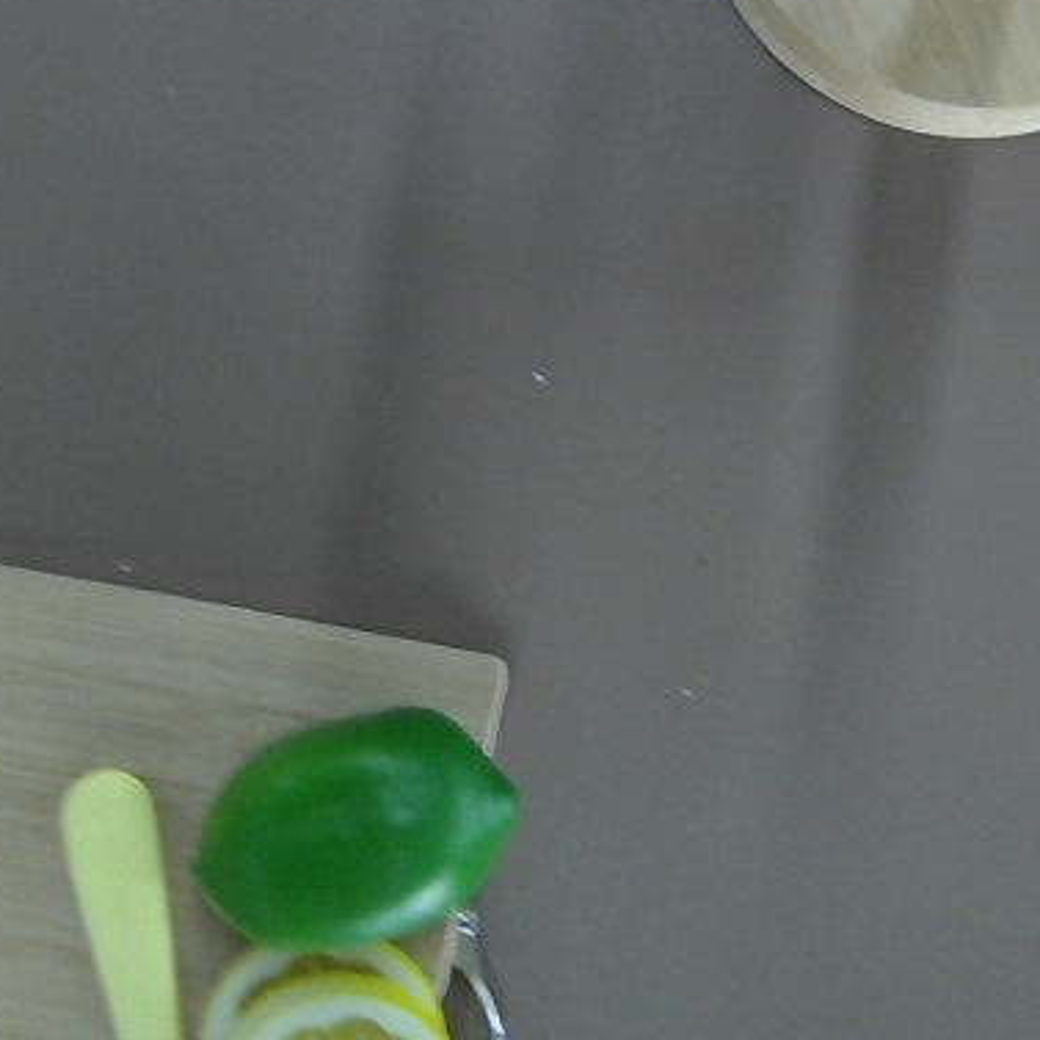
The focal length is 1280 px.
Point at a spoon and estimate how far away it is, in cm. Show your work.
Location: (111, 845)
Opposite edges: (80, 914), (167, 899)
Size in pixels = √((167 - 80)² + (914 - 899)²) = 88 px
Actual size ≈ 2.1 cm
Depth = focal length × actual size / size in pixels = 1280 × 2.1 / 88 = 30.5 cm
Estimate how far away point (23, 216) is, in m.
0.33
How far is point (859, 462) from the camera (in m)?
0.34
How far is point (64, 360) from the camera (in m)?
0.33
